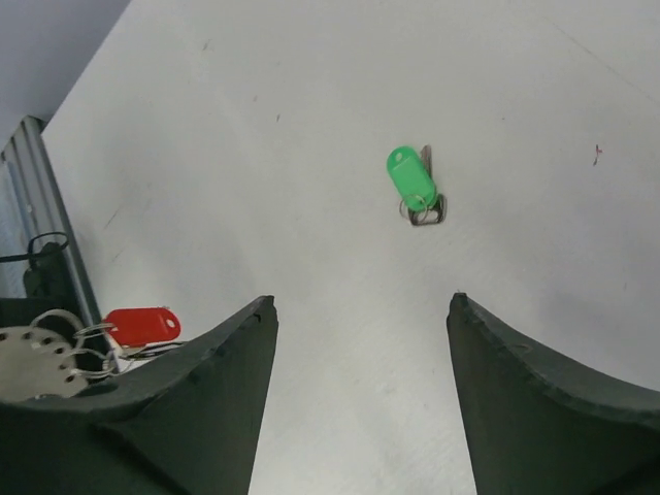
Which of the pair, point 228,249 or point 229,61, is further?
point 229,61

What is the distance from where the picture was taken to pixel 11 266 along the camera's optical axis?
571 mm

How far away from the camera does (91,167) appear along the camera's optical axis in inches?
20.33

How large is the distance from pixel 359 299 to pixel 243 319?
0.611ft

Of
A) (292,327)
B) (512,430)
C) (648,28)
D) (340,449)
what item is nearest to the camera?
(512,430)

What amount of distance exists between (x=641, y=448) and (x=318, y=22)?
0.377 meters

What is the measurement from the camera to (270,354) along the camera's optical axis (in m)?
0.136

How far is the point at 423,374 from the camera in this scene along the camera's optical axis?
26.8 centimetres

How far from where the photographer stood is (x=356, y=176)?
31.7 centimetres

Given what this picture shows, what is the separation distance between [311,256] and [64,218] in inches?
14.05

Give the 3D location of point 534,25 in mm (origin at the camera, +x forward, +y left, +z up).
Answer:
(261, -124, 135)

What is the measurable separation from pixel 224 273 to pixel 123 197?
0.174 meters

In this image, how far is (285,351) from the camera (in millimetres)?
329

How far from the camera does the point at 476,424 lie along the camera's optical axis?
107 mm

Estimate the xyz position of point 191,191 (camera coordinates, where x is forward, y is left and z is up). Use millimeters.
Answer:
(414, 125, 51)

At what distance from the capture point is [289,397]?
1.053 ft

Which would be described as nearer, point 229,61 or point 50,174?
point 229,61
